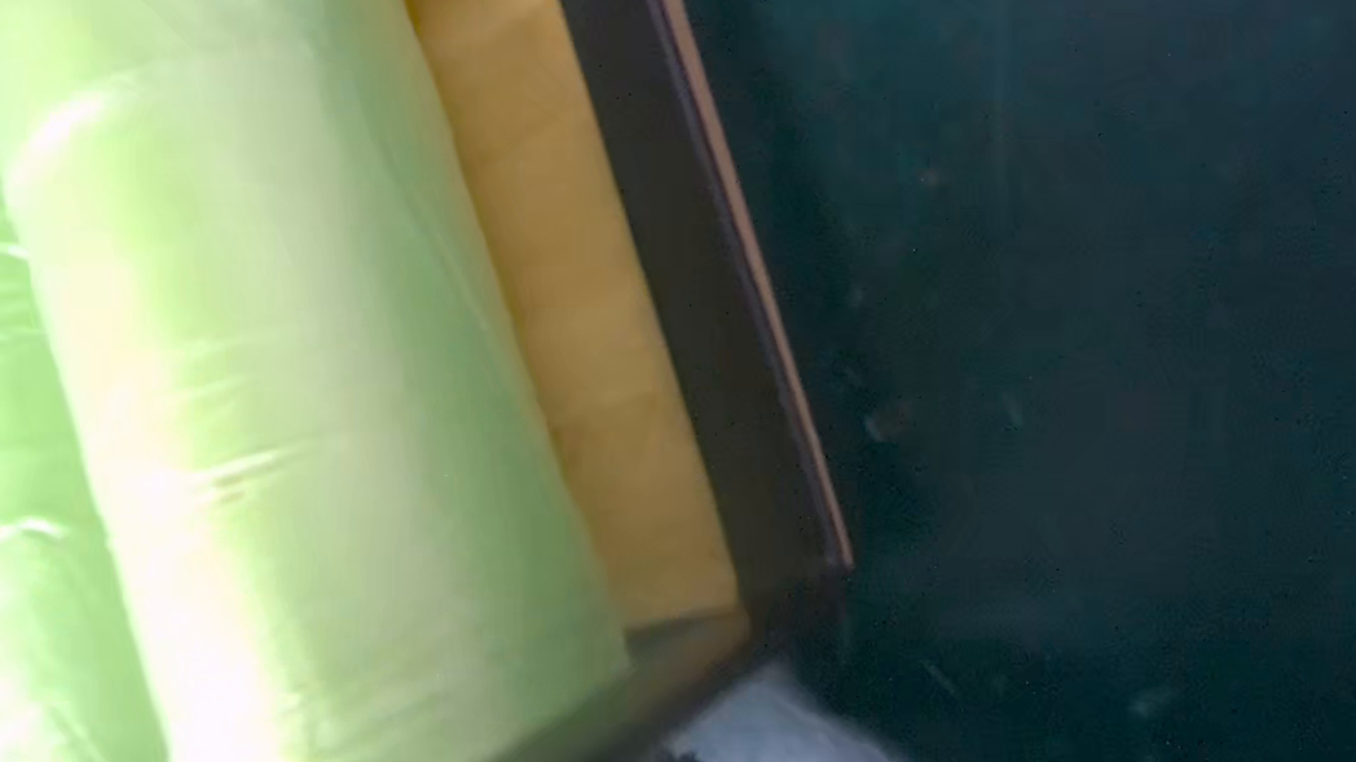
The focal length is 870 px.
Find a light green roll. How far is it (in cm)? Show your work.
Position in the image: (344, 529)
Endpoints: (40, 297), (452, 160)
Apparent size = sqrt((452 - 40)**2 + (297 - 160)**2) = 434 px
Real size ~ 4.8 cm
Depth = focal length * real size / apparent size = 870 * 4.8 / 434 = 9.6 cm
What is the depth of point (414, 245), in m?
0.098
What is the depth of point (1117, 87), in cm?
8.8
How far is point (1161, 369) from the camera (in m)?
0.086
